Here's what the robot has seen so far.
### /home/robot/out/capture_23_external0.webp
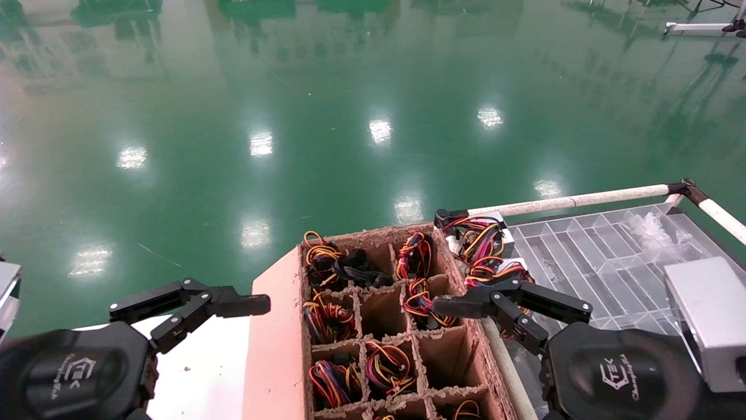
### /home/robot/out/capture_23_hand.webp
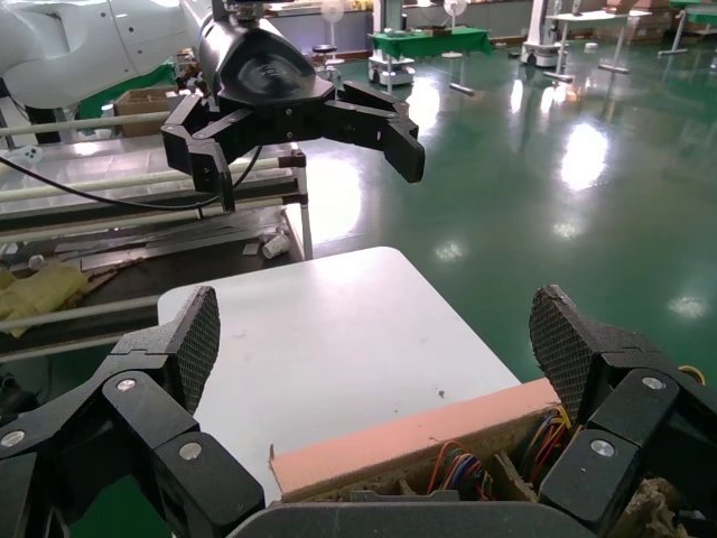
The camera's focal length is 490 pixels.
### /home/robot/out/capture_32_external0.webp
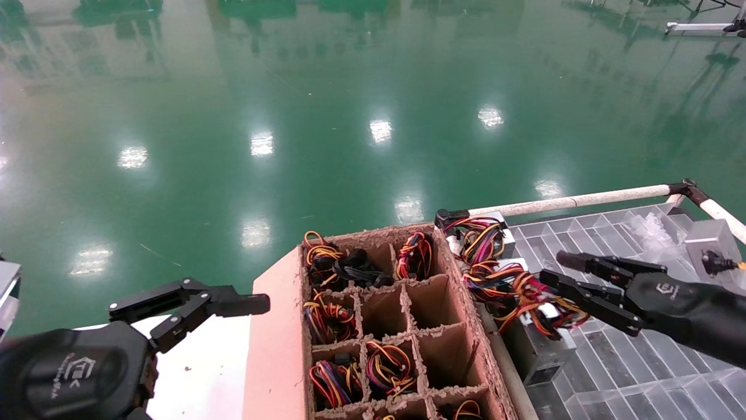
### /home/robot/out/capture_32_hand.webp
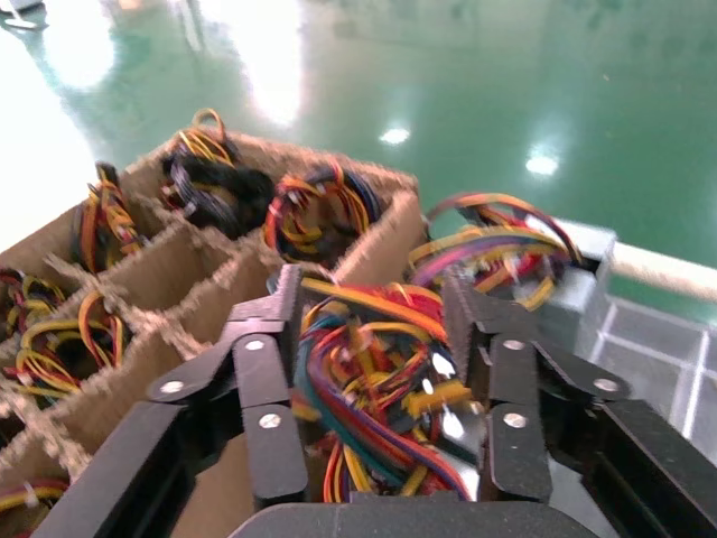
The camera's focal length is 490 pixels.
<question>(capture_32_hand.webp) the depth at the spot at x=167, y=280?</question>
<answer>About 0.41 metres from the camera.</answer>
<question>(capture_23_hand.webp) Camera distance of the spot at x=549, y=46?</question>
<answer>5.48 metres.</answer>
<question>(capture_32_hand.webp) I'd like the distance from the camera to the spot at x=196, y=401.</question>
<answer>Somewhere near 0.10 metres.</answer>
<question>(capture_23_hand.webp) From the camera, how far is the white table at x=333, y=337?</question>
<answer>It's roughly 0.85 metres from the lens.</answer>
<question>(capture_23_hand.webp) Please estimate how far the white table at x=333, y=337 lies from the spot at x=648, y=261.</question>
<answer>Looks like 2.17 metres.</answer>
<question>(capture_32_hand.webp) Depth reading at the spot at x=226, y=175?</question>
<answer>The camera is 0.44 metres from the spot at x=226, y=175.</answer>
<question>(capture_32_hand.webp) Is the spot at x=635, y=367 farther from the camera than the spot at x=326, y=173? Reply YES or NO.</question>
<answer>YES</answer>
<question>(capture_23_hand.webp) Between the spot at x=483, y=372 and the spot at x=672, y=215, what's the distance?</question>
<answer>I get 2.63 metres.</answer>
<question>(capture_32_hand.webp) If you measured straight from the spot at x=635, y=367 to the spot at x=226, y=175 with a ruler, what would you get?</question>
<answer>The distance is about 0.41 metres.</answer>
